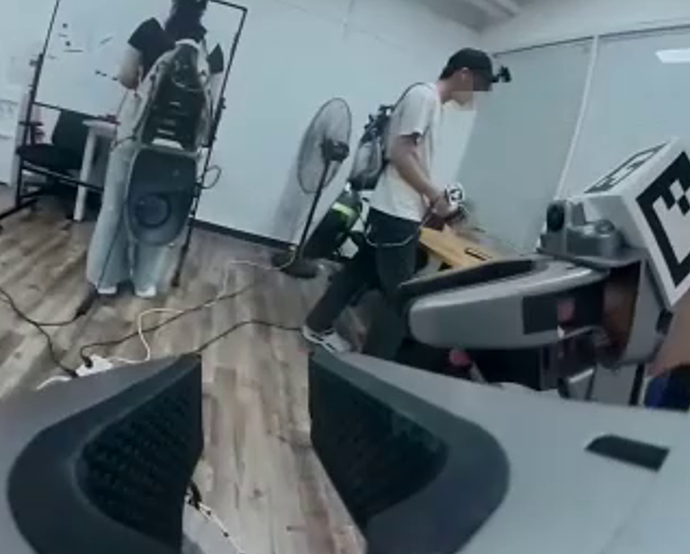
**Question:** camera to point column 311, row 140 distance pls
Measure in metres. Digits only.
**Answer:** 2.491

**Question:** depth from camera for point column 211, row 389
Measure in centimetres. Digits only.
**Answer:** 126.3

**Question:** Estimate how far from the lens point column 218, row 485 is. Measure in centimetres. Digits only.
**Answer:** 94.1

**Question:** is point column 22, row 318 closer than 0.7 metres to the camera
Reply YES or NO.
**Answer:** NO

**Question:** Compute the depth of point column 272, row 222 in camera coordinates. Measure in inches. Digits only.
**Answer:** 115.9

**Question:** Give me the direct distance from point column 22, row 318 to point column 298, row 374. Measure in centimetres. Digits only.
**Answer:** 127.6

